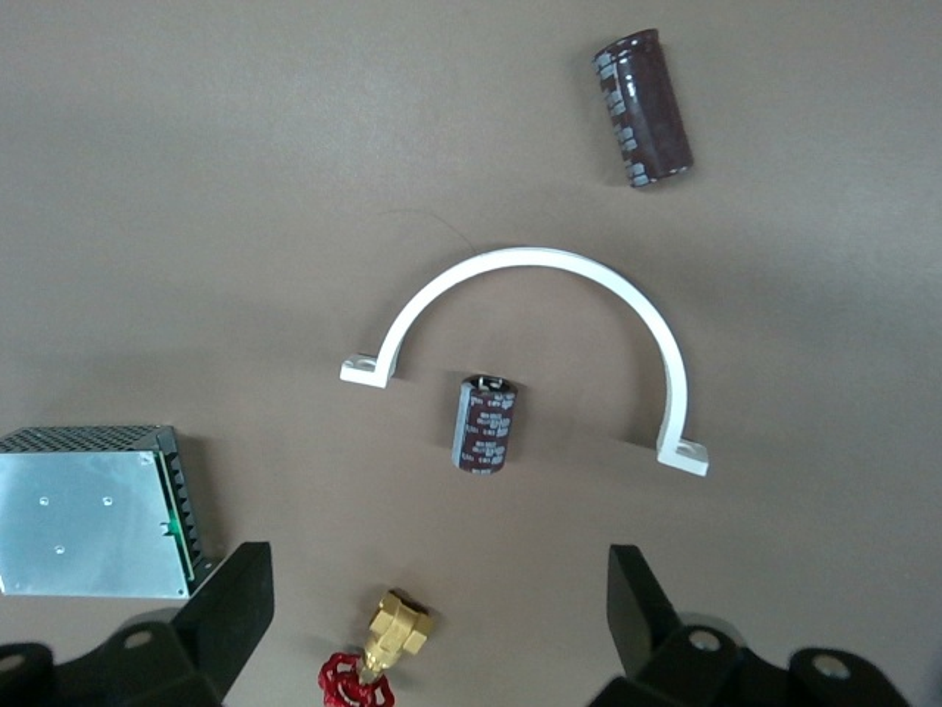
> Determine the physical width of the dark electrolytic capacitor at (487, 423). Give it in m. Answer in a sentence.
In reality, the dark electrolytic capacitor at (487, 423) is 0.028 m wide.
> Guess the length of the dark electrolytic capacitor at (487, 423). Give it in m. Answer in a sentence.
Taking its longest dimension, the dark electrolytic capacitor at (487, 423) measures about 0.052 m.
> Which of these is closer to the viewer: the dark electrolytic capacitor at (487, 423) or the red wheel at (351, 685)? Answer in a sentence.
Of the dark electrolytic capacitor at (487, 423) and the red wheel at (351, 685), the lower depth value goes to the dark electrolytic capacitor.
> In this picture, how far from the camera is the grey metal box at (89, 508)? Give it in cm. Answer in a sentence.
The distance between the lens and the grey metal box at (89, 508) is 33.1 cm.
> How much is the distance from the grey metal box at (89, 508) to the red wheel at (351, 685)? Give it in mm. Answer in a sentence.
The distance from the grey metal box at (89, 508) to the red wheel at (351, 685) is 191 mm.
